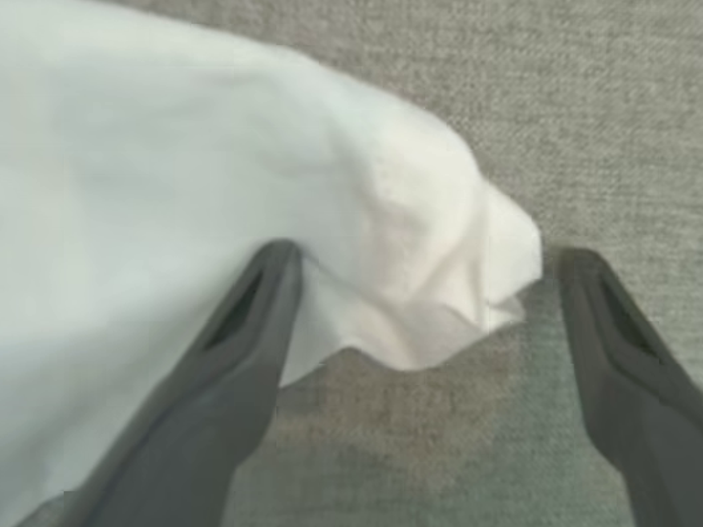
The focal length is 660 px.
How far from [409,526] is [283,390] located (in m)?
0.031

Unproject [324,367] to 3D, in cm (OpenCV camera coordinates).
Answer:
(-0.4, 1.6, 10.2)

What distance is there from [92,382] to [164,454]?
0.112 feet

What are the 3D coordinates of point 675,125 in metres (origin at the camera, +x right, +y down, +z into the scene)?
(0.052, -0.022, 0.099)

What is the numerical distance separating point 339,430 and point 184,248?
3.6 centimetres

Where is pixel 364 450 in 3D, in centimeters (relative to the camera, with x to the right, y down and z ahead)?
(0.2, 2.9, 10.5)

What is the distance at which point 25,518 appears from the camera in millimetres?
106

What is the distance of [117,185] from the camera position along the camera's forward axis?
0.095 metres

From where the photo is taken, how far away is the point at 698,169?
101 millimetres

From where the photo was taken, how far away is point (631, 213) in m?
0.101

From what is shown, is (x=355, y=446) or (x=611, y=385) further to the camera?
(x=355, y=446)

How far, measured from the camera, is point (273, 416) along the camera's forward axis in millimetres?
93

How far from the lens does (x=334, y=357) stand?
10.2cm

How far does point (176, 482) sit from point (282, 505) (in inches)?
1.49

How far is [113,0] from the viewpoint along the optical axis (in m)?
0.088

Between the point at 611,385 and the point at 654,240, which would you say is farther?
the point at 654,240

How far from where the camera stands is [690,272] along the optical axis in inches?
4.10

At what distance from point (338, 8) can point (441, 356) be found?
54 mm

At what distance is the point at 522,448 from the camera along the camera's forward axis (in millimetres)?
107

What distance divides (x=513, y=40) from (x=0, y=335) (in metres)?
0.086
